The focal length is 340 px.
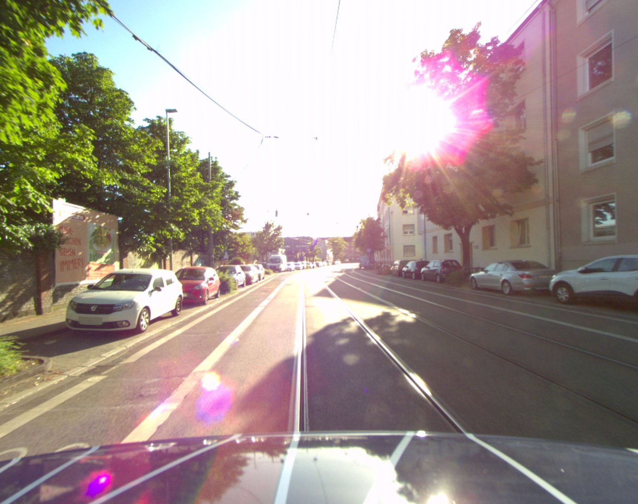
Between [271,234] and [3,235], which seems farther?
[271,234]

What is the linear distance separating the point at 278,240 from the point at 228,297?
26.8 meters

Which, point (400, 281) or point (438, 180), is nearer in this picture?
point (438, 180)

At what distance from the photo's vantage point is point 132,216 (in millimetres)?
15296

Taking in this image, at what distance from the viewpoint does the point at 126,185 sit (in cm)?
1599

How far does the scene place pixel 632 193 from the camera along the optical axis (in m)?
13.3

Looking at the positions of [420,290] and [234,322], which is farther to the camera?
[420,290]

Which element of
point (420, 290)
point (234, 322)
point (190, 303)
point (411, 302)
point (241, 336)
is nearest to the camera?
point (241, 336)

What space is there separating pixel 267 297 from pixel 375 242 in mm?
37618

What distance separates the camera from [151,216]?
1476cm

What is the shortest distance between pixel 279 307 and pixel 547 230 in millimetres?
13998

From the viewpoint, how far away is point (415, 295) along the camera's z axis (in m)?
16.0

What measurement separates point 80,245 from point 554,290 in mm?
16303

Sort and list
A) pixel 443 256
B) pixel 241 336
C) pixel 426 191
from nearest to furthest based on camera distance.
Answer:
pixel 241 336, pixel 426 191, pixel 443 256

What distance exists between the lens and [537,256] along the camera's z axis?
59.3 ft

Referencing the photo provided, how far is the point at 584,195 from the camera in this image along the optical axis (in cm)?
1537

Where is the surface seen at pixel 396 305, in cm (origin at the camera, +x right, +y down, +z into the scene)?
(274, 197, 1232)

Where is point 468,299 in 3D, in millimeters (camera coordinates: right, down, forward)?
(6204, 2032, 14535)

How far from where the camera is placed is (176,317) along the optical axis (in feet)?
33.9

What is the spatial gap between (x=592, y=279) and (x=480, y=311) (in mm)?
3187

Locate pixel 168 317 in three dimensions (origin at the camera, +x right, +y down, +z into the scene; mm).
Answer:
(-5057, 2194, 10810)

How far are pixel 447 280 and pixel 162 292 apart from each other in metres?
17.9

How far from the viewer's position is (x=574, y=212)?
630 inches
